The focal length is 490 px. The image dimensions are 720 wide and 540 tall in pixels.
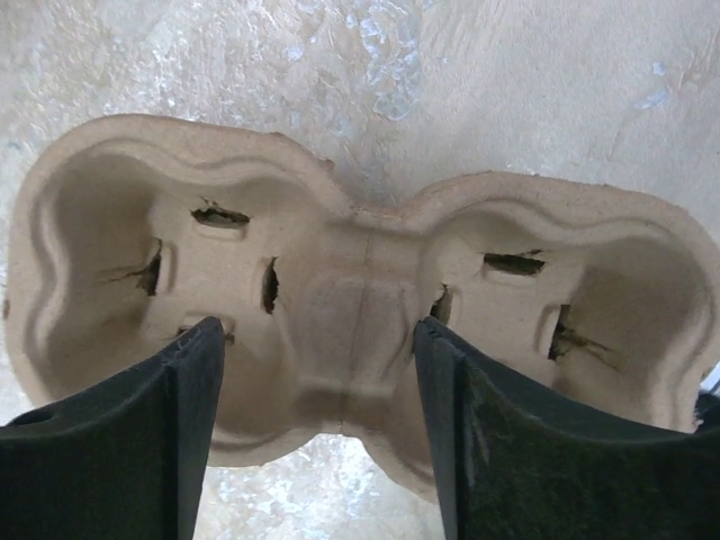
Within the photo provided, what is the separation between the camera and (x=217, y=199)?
0.145 metres

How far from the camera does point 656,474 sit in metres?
0.048

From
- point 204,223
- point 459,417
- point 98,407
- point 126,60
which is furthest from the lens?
point 126,60

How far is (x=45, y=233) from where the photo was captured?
0.132 meters

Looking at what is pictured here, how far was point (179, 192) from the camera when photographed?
146mm

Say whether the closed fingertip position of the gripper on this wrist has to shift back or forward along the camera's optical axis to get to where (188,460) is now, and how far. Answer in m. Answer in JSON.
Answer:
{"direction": "back", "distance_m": 0.043}

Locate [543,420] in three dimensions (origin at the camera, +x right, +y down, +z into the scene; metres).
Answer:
(0.027, 0.022, 0.074)

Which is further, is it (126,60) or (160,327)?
(126,60)

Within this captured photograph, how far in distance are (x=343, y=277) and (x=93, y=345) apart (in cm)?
8.7

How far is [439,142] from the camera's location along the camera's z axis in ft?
0.687

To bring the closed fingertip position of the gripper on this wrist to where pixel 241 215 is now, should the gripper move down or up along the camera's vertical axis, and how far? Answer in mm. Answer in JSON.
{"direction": "up", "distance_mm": 35}

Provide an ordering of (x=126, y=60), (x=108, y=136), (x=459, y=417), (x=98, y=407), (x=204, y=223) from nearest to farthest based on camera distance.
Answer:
(x=98, y=407)
(x=459, y=417)
(x=108, y=136)
(x=204, y=223)
(x=126, y=60)

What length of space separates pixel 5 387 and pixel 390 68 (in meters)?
0.234

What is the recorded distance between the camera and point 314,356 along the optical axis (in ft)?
0.457

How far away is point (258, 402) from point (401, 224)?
73 mm

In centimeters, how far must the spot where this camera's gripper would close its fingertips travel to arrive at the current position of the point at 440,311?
4.8

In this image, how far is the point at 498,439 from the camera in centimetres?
8.0

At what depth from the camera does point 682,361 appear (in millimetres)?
147

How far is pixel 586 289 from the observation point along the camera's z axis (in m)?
0.172

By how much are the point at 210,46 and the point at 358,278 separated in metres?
0.128

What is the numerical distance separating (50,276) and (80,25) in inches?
4.71

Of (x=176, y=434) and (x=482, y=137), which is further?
(x=482, y=137)

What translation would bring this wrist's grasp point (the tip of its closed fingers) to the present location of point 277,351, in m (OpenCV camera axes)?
(-0.014, 0.008, 0.006)

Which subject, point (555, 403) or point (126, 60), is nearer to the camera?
point (555, 403)

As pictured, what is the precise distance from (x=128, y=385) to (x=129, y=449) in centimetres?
1.8

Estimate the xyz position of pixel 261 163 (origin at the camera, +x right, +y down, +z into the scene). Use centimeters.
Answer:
(-2.7, -2.9, 13.2)

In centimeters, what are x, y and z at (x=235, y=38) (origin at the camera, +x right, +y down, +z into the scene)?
(-5.1, -9.4, 19.7)
